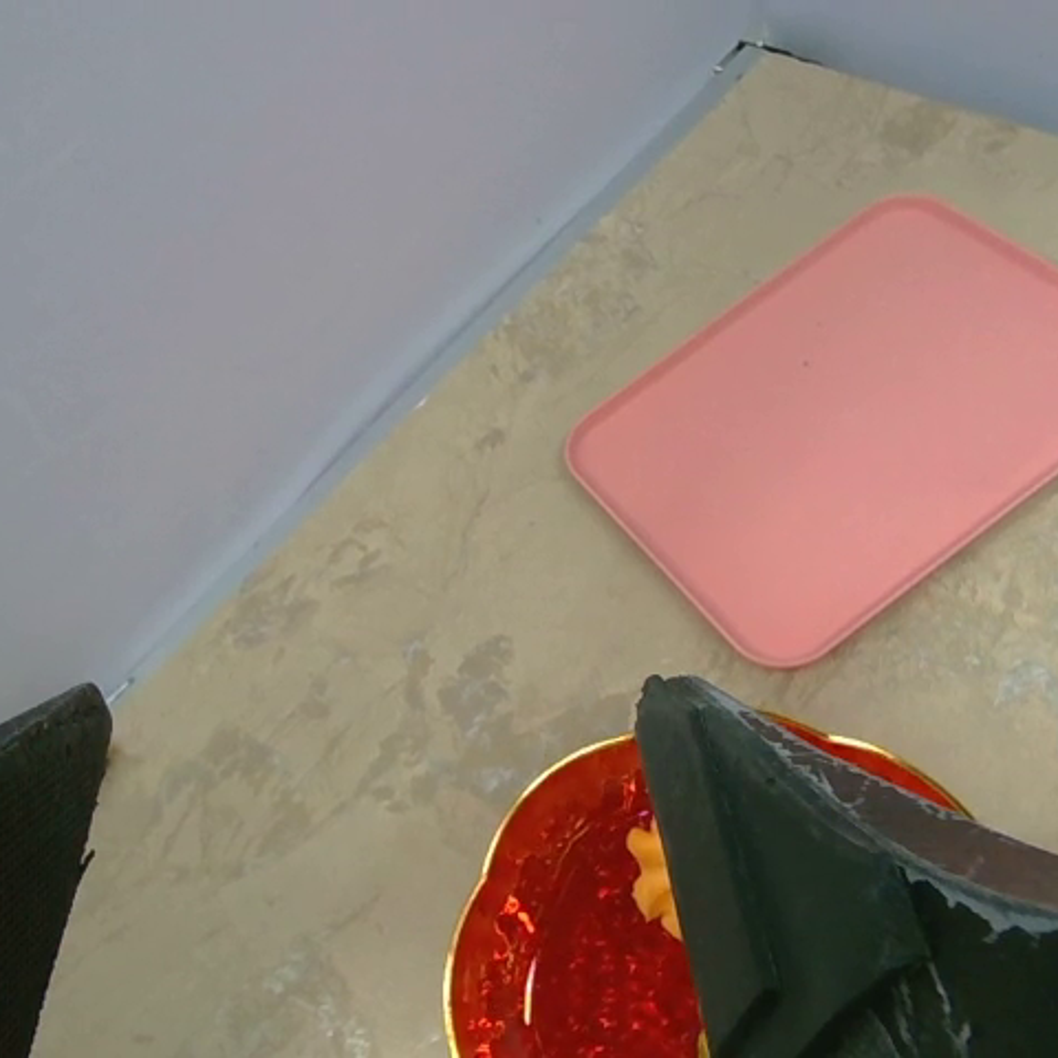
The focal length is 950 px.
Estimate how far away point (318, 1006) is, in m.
0.52
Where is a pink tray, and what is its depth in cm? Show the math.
Position in the image: (889, 395)
Edges: (662, 567), (1056, 266)
Apparent size = √((1056 − 662)² + (567 − 266)²) = 496 px
Real size ≈ 30.9 cm
Depth = focal length × real size / apparent size = 950 × 30.9 / 496 = 59.2 cm
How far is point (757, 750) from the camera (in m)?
0.11
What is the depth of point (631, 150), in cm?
75.4
